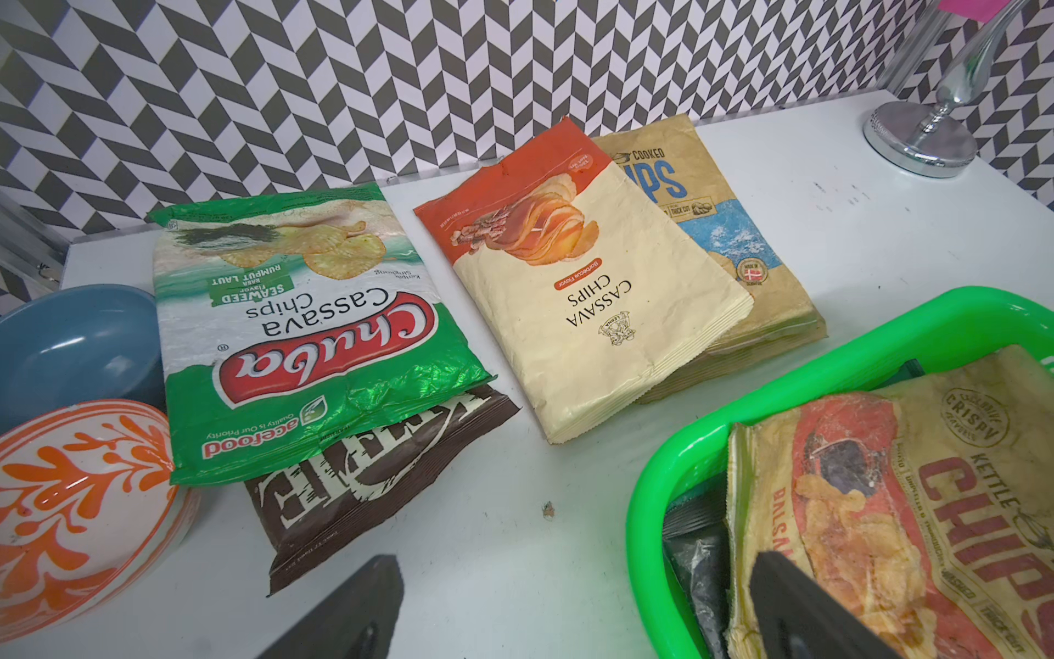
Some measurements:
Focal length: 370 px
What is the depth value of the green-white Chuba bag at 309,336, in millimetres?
274 millimetres
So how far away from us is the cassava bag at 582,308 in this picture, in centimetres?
32.4 centimetres
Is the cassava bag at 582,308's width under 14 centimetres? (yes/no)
no
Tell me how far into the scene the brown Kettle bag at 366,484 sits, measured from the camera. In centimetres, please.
24.3 centimetres
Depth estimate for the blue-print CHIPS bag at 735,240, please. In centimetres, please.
37.7 centimetres
